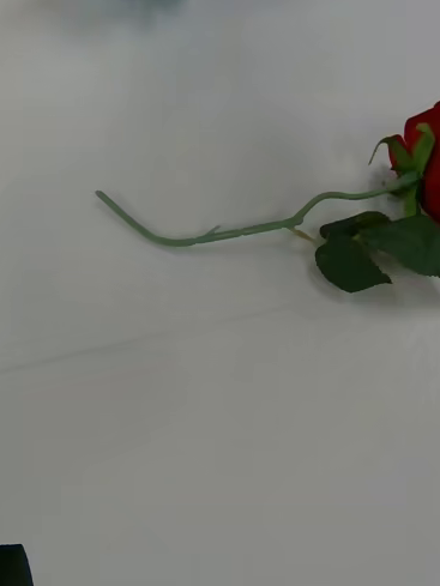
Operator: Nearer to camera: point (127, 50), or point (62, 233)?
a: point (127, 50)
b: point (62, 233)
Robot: b
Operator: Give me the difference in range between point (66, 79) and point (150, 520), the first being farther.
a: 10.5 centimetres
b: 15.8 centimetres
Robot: b
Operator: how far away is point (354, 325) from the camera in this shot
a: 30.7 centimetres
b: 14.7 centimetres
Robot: a
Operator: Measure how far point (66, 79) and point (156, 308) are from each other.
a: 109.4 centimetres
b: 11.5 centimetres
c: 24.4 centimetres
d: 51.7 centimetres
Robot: c
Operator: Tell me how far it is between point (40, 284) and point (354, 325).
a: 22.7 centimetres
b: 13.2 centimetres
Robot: a
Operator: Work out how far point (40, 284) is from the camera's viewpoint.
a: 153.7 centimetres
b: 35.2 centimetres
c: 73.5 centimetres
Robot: b
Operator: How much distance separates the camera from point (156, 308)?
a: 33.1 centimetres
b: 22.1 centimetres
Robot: a
